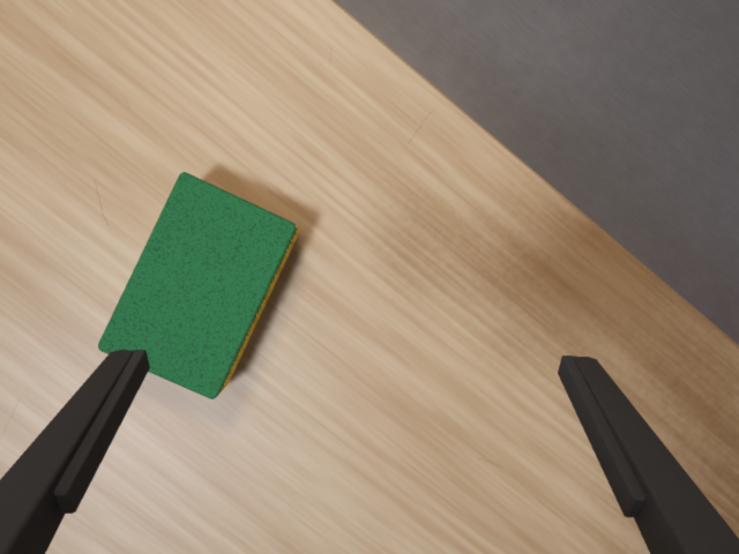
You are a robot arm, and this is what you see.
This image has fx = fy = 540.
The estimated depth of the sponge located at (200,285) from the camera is 11.0 inches.
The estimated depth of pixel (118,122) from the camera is 12.1 inches.
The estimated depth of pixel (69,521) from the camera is 12.0 inches.
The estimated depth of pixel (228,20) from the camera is 12.3 inches.
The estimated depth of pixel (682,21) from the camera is 52.2 inches.
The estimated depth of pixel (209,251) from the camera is 11.0 inches.
